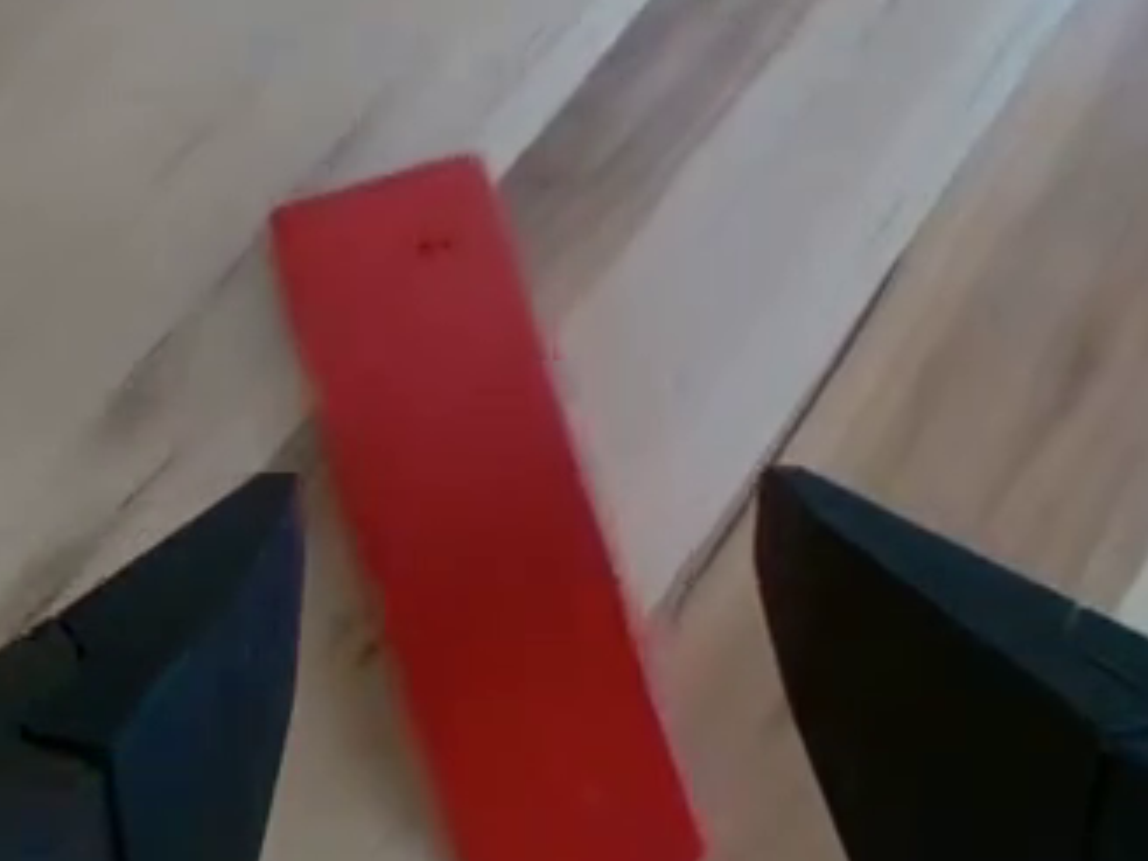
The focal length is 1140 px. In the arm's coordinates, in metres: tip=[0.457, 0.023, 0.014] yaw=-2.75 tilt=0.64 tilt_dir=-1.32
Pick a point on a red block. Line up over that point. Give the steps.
Red block: at (467, 540)
Going straight down, the gripper lands at: (529, 522)
Gap right in the picture ≈ -0.007 m
Gap up in the picture ≈ -0.001 m
Picture right, in the arm's axes = (cos(yaw), sin(yaw)) = (cos(-2.75), sin(-2.75)) = (-0.924, -0.382)
Picture up, in the arm's axes = (-sin(yaw), cos(yaw)) = (0.382, -0.924)
Move = gap right × picture right + gap up × picture up = -0.007 × (-0.924, -0.382) + (-0.001) × (0.382, -0.924) = (0.006, 0.004) m
Target = tip + move = (0.457, 0.023) + (0.006, 0.004) = (0.463, 0.027) m
Distance to move = √(0.006² + 0.004²) = 0.007 m
Lined up before moving (within 0.02 m)? 0.007 < 0.02, so yes
